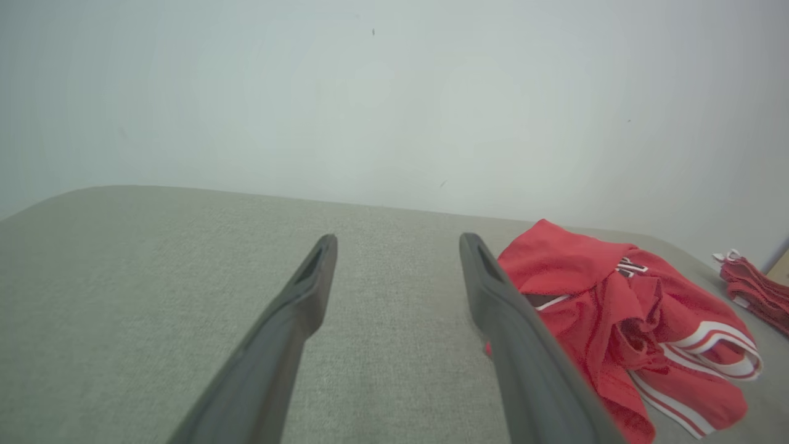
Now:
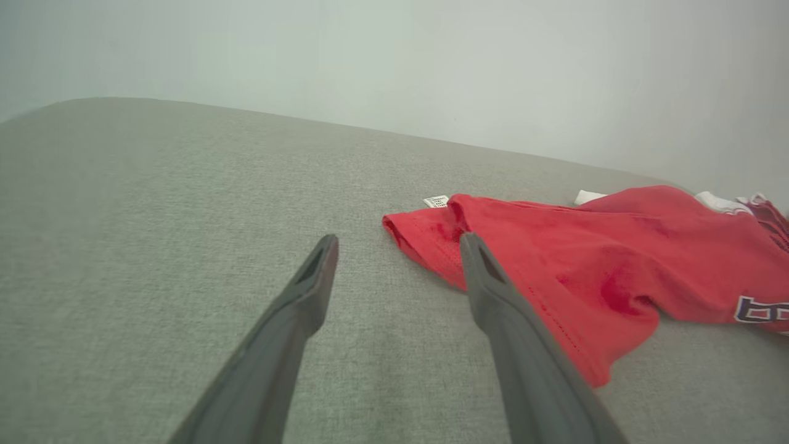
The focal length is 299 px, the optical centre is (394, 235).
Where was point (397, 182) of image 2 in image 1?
[384, 267]
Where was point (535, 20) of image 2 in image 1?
[507, 99]
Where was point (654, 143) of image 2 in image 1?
[631, 197]
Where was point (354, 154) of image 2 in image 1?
[344, 239]
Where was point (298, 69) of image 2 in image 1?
[293, 150]
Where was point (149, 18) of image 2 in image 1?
[156, 110]
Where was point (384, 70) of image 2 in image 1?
[372, 148]
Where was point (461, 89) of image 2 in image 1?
[445, 160]
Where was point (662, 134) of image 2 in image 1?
[637, 188]
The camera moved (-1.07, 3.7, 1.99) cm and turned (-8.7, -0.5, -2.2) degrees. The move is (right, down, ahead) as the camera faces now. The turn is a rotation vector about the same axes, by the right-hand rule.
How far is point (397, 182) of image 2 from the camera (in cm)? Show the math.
Same point in image 1: (384, 267)
Lens distortion: small
Without the rotation = (384, 267) rotated by (8.7, 0.5, 2.2) degrees = (386, 221)
Shift in y = 221 - 182 = 39 px
Pixels from centre = 221 - 235 = -14 px
Depth = (focal length * move down - pixels from centre * move ahead) / shift = (299 * 3.7 - (-14) * 1.99) / 39 = (1106.3 - (-27.86)) / 39 = 1134.16 / 39 = 29.1 cm
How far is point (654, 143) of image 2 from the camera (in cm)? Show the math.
Same point in image 1: (631, 197)
Lens distortion: too large to triangulate
Depth by eye ≈ 67.0 cm
